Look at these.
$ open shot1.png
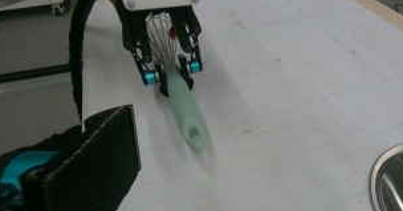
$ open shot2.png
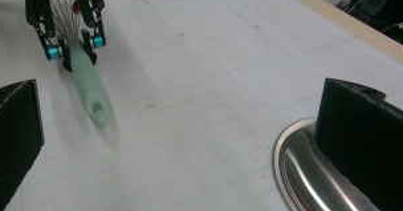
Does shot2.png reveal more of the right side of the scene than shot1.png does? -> yes
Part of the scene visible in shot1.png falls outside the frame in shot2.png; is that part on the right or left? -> left
